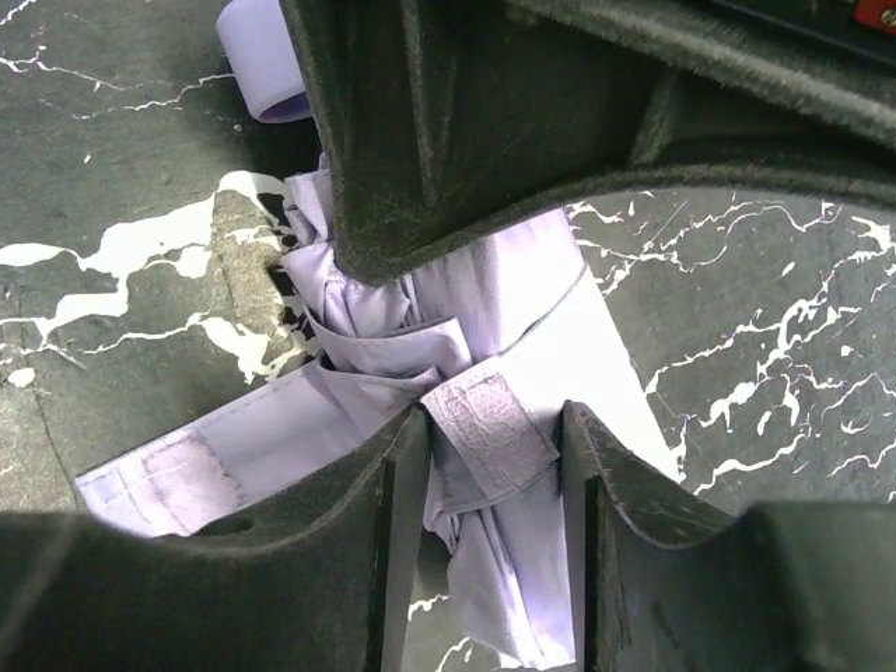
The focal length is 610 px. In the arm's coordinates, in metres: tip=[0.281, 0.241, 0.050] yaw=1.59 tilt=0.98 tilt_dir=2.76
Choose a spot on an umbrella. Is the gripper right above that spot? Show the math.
Umbrella: pixel (518, 310)
Where the gripper would land: (492, 414)
Error right in the image ≈ 0.000 m
Error up in the image ≈ 0.025 m
Image right, in the arm's axes = (cos(yaw), sin(yaw)) = (cos(1.59), sin(1.59)) = (-0.019, 1.000)
Image up, in the arm's axes = (-sin(yaw), cos(yaw)) = (-1.000, -0.019)
Move = error right × image right + error up × image up = 0.000 × (-0.019, 1.000) + 0.025 × (-1.000, -0.019) = (-0.025, 0.000) m
Target = tip + move = (0.281, 0.241) + (-0.025, 0.000) = (0.256, 0.241) m
Distance to move = √((-0.025)² + 0.000²) = 0.025 m
Lined up (within 0.02 m)? 0.025 ≥ 0.02, so no
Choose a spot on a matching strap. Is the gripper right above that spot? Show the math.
Matching strap: pixel (170, 478)
Where the gripper would land: (492, 414)
Error right in the image ≈ -0.068 m
Error up in the image ≈ -0.015 m
Image right, in the arm's axes = (cos(yaw), sin(yaw)) = (cos(1.59), sin(1.59)) = (-0.019, 1.000)
Image up, in the arm's axes = (-sin(yaw), cos(yaw)) = (-1.000, -0.019)
Move = error right × image right + error up × image up = -0.068 × (-0.019, 1.000) + (-0.015) × (-1.000, -0.019) = (0.016, -0.068) m
Target = tip + move = (0.281, 0.241) + (0.016, -0.068) = (0.297, 0.173) m
Distance to move = √(0.016² + (-0.068)²) = 0.070 m
Lined up (within 0.02 m)? 0.070 ≥ 0.02, so no
